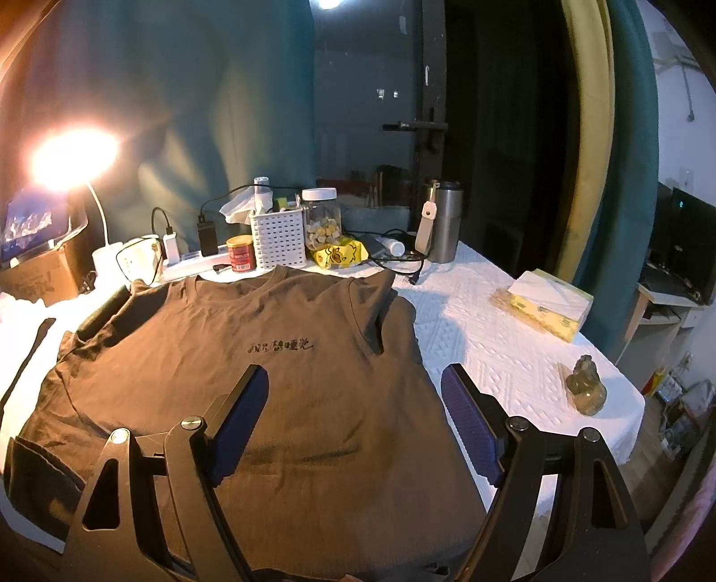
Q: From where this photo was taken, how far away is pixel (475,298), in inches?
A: 16.5 in.
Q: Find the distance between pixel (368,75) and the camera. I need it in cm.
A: 48.8 cm.
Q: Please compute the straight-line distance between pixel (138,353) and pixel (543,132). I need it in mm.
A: 1181 mm.
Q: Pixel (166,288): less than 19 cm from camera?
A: No.
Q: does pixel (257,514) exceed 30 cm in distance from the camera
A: No.
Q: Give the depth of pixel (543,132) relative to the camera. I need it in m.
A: 0.652 m.
